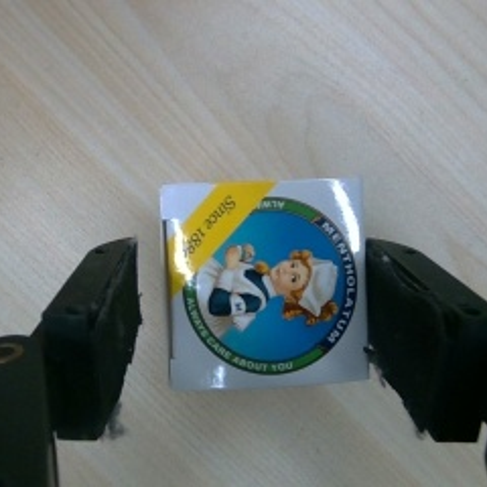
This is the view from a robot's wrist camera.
Q1. What is the depth value of the small carton located at (x=262, y=238) (inches)?
A1. The camera is 3.6 inches from the small carton located at (x=262, y=238).

Q2. Could you tell me whether the small carton located at (x=262, y=238) would fit into a gap 3 inches wide? Reply YES or NO.
A2. YES

